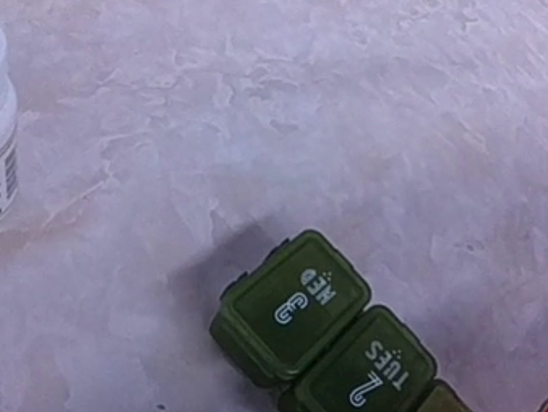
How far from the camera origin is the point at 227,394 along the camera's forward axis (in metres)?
0.160

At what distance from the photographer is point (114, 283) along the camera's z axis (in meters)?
0.166

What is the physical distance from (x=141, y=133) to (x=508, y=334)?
0.525 feet

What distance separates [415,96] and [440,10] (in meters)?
0.096

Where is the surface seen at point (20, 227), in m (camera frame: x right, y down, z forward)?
(-0.078, 0.005, 0.164)

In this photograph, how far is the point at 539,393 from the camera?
7.90 inches

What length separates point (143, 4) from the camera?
23.4 centimetres

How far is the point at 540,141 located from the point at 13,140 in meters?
0.266

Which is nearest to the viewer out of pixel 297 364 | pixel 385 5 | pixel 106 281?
pixel 297 364

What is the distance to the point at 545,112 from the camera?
1.036 ft

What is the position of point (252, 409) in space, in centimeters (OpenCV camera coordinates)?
(-0.7, 5.9, 16.0)

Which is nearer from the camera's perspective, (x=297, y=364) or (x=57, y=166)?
(x=297, y=364)

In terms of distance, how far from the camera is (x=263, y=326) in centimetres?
14.7

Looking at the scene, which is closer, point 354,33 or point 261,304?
point 261,304

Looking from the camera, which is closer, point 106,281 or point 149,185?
point 106,281

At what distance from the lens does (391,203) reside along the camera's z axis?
225 mm

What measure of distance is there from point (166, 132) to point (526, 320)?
0.532ft

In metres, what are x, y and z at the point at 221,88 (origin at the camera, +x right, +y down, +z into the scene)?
(-0.021, -0.046, 0.224)

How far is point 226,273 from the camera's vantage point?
18.2 cm

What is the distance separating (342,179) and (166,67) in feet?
0.270

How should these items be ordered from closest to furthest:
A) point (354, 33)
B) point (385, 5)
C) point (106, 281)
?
1. point (106, 281)
2. point (354, 33)
3. point (385, 5)

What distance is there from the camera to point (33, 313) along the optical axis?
0.499 ft
